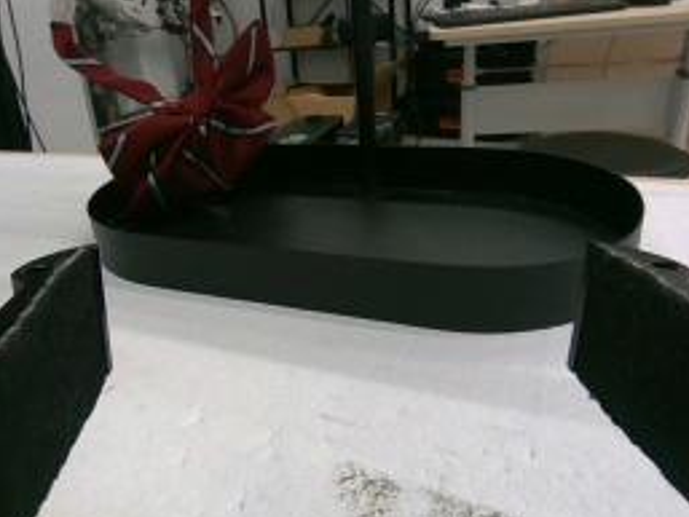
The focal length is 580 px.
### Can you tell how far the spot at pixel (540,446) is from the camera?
7.2 in

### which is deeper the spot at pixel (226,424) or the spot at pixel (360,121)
The spot at pixel (360,121)

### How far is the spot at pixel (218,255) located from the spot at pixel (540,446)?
6.0 in

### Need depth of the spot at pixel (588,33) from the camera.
51.6 in

